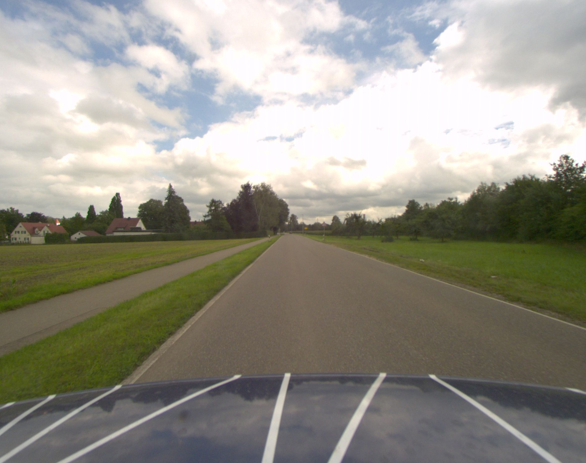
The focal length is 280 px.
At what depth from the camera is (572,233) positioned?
96.1 ft

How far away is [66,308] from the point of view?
7.86 meters

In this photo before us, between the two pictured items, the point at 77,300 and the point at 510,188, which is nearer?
the point at 77,300

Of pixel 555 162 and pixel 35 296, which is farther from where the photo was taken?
pixel 555 162

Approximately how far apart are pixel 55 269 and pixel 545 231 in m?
53.2

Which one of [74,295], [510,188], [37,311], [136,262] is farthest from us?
[510,188]

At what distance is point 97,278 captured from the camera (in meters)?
13.6

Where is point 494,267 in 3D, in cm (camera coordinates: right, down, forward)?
(796, 144, 1130)

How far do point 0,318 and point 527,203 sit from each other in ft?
186

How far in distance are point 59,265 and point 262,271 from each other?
71.0 ft

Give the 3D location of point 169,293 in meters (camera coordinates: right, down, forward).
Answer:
(-3.79, 1.89, 8.54)

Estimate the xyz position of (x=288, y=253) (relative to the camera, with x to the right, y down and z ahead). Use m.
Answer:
(-0.33, 1.54, 19.26)

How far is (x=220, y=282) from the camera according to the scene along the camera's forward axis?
864 cm

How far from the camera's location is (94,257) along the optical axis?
3027cm

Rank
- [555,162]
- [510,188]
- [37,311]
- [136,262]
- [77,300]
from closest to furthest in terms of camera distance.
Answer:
1. [37,311]
2. [77,300]
3. [136,262]
4. [555,162]
5. [510,188]

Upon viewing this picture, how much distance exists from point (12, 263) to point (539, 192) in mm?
60958

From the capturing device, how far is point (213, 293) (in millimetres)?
7109

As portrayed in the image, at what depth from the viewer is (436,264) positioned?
13.6 m

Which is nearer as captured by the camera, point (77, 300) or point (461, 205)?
point (77, 300)

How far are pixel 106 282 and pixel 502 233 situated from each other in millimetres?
62604

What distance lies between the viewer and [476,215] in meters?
59.4

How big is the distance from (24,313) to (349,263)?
1218 cm

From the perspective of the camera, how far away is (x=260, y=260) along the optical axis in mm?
15503
